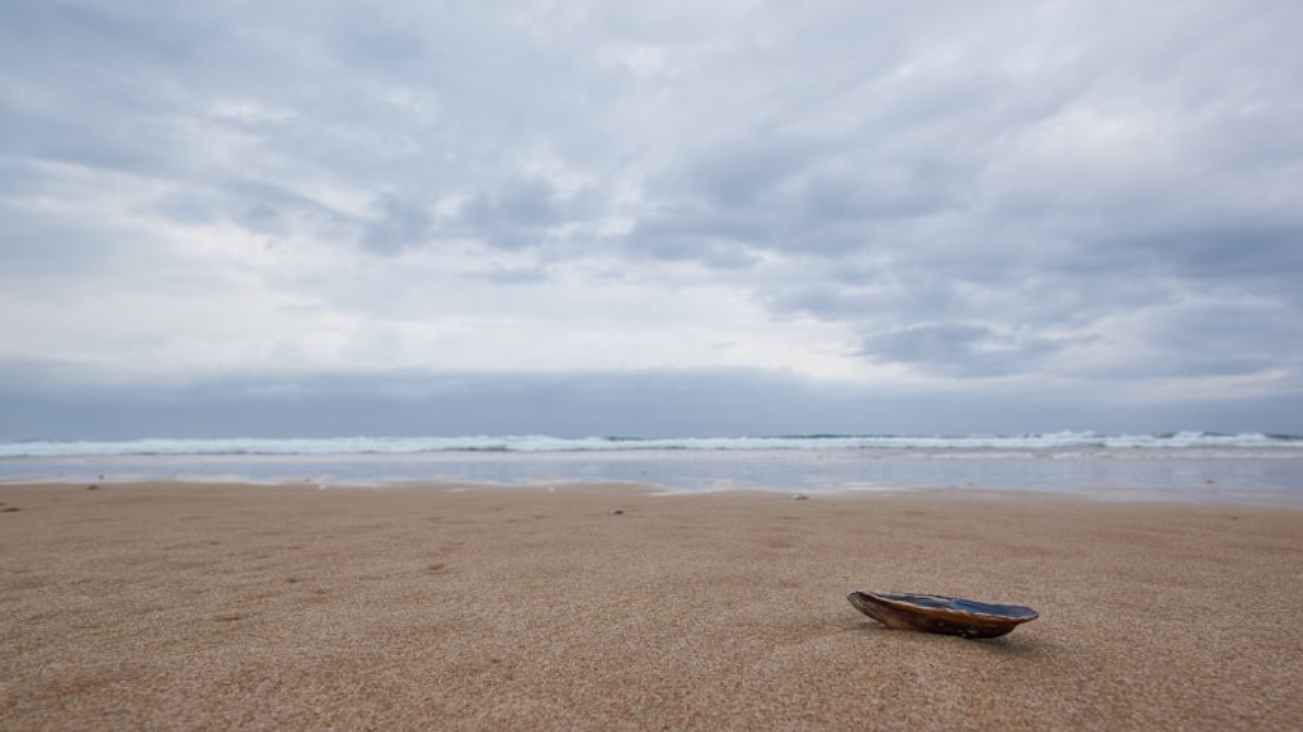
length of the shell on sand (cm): 6
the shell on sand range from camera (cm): 26
